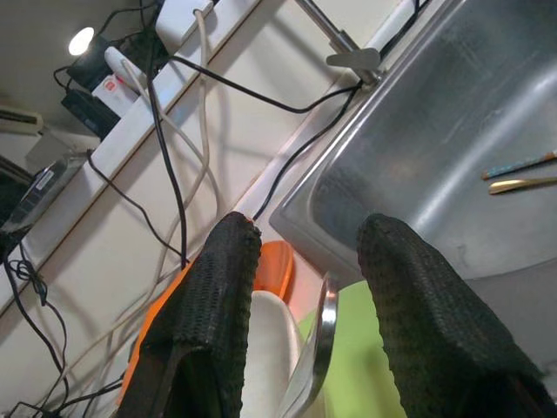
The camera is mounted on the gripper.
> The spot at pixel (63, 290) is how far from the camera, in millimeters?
528 millimeters.
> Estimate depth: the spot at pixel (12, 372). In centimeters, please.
53.1 centimeters.
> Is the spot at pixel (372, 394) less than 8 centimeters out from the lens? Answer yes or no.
No.
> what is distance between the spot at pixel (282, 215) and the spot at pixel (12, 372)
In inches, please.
18.8 inches.
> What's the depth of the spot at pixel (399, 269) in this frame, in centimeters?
7.5 centimeters.
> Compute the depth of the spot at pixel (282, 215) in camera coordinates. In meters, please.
0.470 meters.
